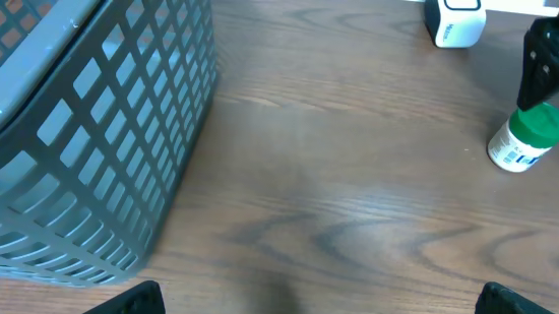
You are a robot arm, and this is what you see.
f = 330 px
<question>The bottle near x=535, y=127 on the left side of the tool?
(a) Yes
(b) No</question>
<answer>(b)</answer>
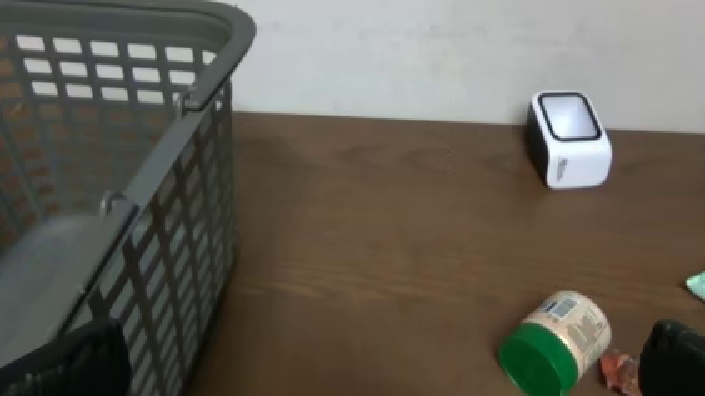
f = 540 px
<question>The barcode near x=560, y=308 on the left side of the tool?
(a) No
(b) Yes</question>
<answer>(a)</answer>
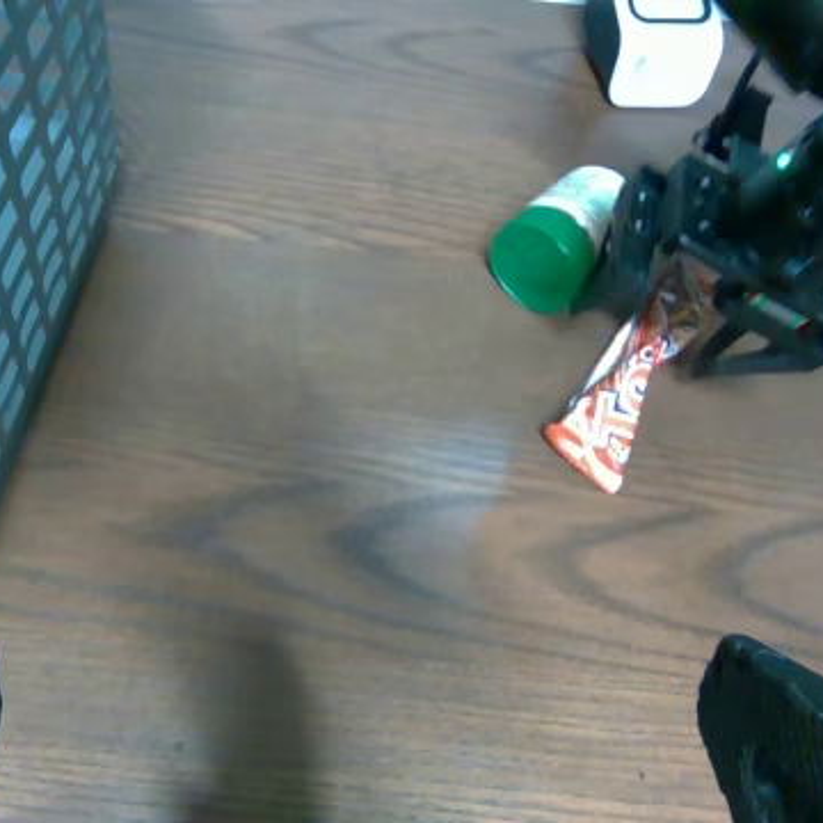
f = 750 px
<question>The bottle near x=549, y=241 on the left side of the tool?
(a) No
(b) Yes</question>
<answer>(a)</answer>
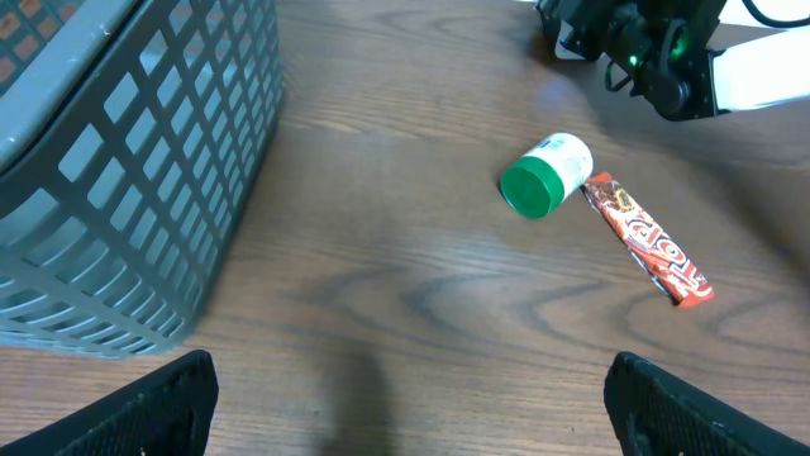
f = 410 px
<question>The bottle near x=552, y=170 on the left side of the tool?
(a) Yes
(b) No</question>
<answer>(b)</answer>
